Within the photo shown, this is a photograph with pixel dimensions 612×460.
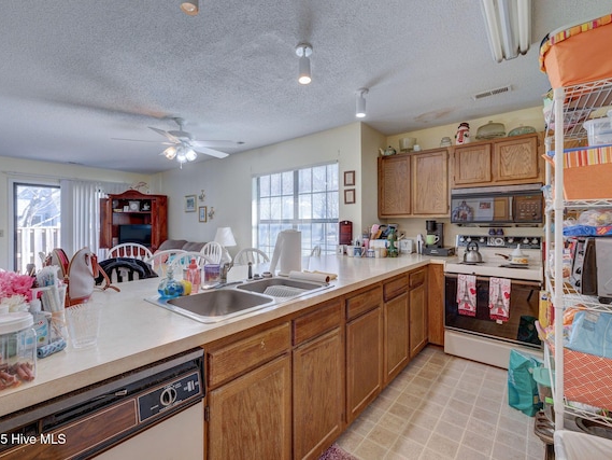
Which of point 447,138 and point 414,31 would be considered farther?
point 447,138

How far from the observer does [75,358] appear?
30.5 inches

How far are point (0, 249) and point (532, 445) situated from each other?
718cm

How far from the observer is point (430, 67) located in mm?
2166

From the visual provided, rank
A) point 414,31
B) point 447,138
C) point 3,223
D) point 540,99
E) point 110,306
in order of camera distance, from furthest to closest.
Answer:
point 3,223
point 447,138
point 540,99
point 414,31
point 110,306

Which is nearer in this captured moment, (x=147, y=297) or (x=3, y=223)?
(x=147, y=297)

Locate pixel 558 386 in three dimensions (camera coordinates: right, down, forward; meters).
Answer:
(0.92, 0.57, 1.03)

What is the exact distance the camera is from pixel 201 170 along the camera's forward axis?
5437 mm

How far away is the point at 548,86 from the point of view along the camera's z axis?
2398mm

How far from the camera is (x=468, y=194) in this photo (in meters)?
2.96

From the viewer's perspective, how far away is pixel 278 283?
1.87 meters

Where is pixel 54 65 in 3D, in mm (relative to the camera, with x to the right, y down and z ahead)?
(-1850, -1211, 2167)

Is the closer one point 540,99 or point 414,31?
point 414,31

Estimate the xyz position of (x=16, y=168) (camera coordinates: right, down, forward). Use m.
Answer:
(-4.92, -1.04, 5.02)

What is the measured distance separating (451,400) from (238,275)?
69.3 inches

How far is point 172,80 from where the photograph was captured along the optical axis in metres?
2.38

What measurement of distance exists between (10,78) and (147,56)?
1.28 meters

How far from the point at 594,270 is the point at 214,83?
8.76 ft

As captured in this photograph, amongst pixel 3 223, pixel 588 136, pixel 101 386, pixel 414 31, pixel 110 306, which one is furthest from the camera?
pixel 3 223

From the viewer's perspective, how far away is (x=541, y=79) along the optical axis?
2274 millimetres

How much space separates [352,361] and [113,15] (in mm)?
2408

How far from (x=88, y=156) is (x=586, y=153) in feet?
20.5

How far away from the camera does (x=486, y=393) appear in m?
2.10
